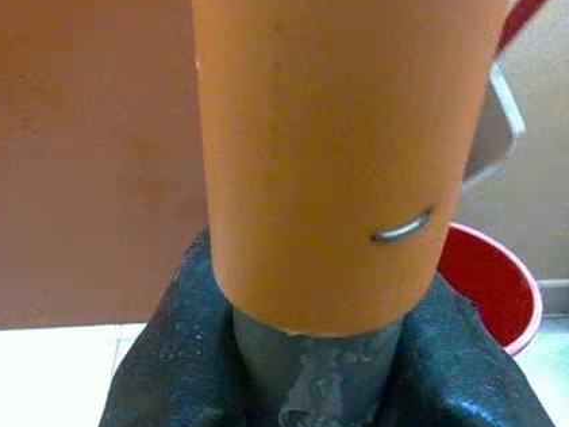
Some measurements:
the surface at (x=73, y=383) z-depth: 0.897 metres
farthest of the surface at (x=337, y=424) and the surface at (x=18, y=415): the surface at (x=18, y=415)
the surface at (x=73, y=383) / the surface at (x=406, y=404) distance: 0.947 metres
the surface at (x=12, y=356) distance from lens: 0.940 metres
farther from viewpoint the surface at (x=264, y=329) vs the surface at (x=562, y=333): the surface at (x=562, y=333)
the surface at (x=406, y=404) camera depth: 0.065 metres
